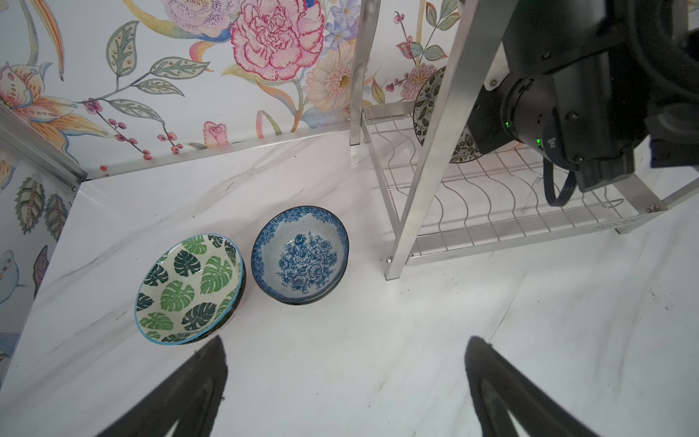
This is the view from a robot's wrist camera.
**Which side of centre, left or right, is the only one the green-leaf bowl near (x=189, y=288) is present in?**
Left.

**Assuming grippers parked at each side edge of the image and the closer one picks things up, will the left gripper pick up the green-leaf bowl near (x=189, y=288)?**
Yes.

